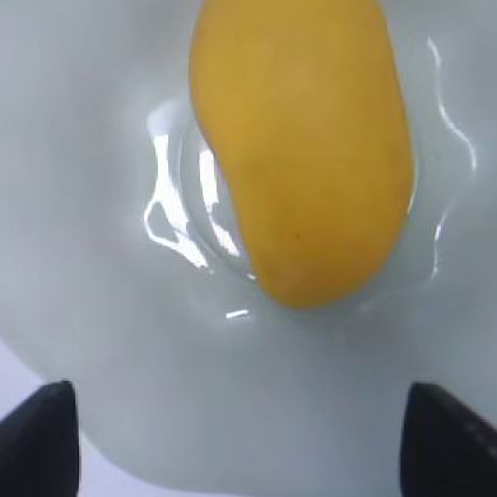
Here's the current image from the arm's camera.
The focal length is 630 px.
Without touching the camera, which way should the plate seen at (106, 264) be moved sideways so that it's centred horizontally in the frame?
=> Right.
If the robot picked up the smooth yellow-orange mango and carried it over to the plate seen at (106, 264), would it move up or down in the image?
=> Down.
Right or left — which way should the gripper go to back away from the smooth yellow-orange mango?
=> Left.
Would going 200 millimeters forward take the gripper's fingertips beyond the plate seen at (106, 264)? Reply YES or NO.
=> YES.
